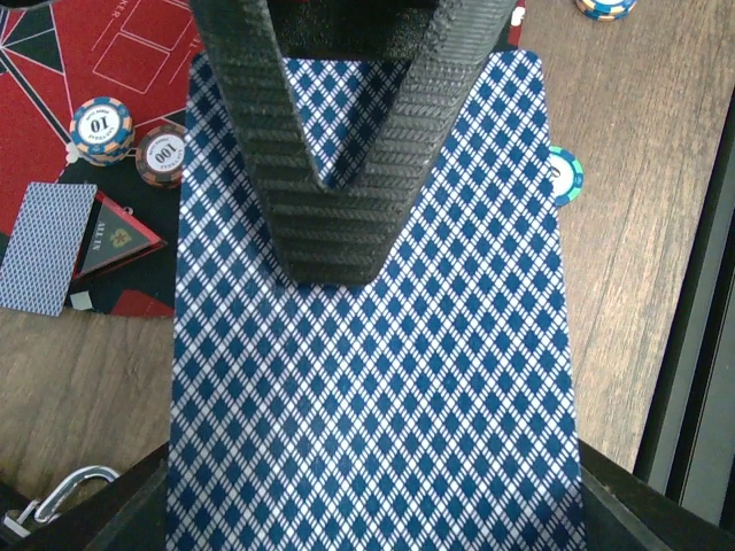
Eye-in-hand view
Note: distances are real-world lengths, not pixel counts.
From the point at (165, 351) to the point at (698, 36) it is 399 mm.
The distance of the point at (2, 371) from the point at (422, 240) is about 321 mm.
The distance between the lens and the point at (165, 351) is 274 mm.
